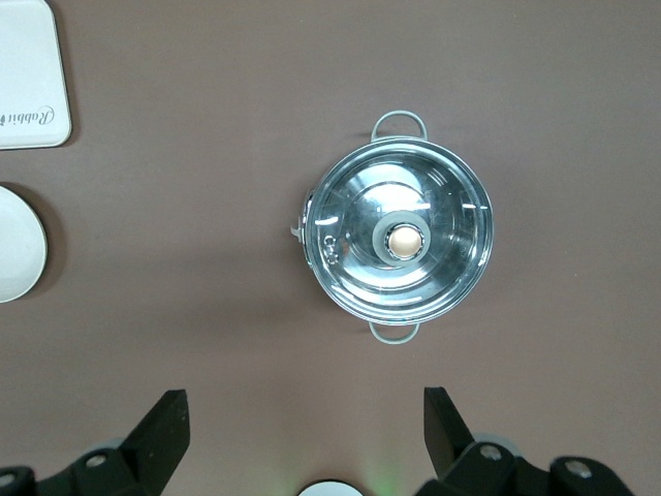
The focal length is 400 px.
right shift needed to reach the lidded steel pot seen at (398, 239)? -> Yes
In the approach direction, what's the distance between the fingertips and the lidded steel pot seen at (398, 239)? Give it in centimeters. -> 30.3 centimeters
